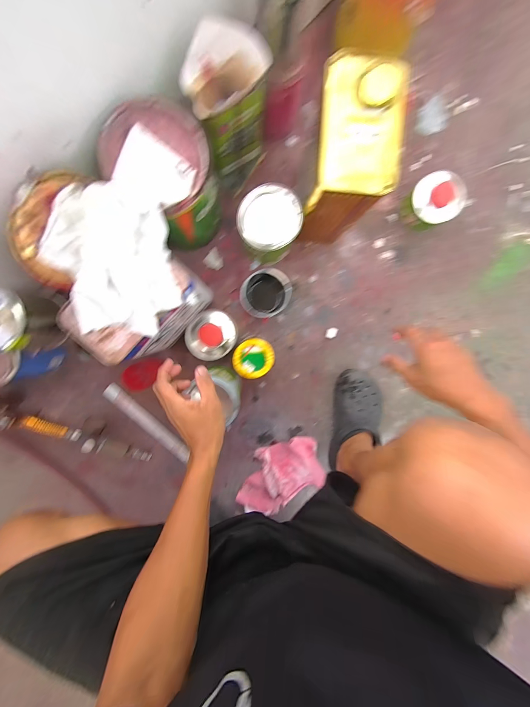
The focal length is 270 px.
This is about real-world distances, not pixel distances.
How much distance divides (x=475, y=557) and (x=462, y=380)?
0.720 ft

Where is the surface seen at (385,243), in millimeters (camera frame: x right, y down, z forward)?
(286, -260, 626)

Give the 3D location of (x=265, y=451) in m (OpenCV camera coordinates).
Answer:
(0.000, 0.240, 0.650)

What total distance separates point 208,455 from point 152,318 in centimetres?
21.1

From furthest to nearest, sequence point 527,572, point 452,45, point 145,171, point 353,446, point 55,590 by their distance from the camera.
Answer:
point 452,45 → point 353,446 → point 145,171 → point 55,590 → point 527,572

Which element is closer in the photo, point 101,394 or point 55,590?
point 55,590

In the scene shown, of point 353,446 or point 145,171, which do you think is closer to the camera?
point 145,171

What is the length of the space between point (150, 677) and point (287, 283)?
0.558 m

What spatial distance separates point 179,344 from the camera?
23.40 inches

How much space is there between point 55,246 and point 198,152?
25.6 cm

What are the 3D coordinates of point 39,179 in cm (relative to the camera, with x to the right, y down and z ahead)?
(-32.5, -25.1, 38.3)

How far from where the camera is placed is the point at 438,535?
0.199 metres

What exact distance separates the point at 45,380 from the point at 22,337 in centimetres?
26.7

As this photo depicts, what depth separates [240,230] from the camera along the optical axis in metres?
0.487

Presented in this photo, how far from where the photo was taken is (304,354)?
636 millimetres

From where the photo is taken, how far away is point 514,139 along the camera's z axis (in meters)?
0.620

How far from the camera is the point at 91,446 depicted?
57.1 cm

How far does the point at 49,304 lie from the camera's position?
470 mm

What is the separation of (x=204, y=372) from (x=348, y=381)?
0.350 metres

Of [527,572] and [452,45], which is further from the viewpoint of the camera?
[452,45]

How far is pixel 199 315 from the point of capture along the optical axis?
1.830 feet

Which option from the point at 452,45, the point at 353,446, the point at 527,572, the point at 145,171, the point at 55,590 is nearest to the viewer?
the point at 527,572

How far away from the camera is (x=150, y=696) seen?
0.815 ft
